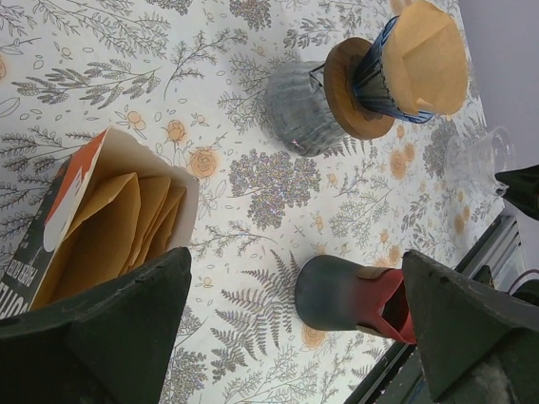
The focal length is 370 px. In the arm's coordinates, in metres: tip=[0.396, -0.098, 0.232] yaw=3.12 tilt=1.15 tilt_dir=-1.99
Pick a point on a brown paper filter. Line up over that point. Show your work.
Brown paper filter: at (423, 51)
Going straight down, the gripper lands at: (127, 256)
Offset right in the picture ≈ 0.194 m
Offset up in the picture ≈ 0.189 m
Picture right, in the arm's axes = (cos(yaw), sin(yaw)) = (cos(3.12), sin(3.12)) = (-1.000, 0.022)
Picture up, in the arm's axes = (-sin(yaw), cos(yaw)) = (-0.022, -1.000)
Move = offset right · picture right + offset up · picture up = 0.194 · (-1.000, 0.022) + 0.189 · (-0.022, -1.000) = (-0.198, -0.185) m
New position = tip + move = (0.396, -0.098) + (-0.198, -0.185) = (0.198, -0.283) m
Length of the move = √((-0.198)² + (-0.185)²) = 0.271 m
Lined up already (within 0.02 m)? 0.271 ≥ 0.02, so no
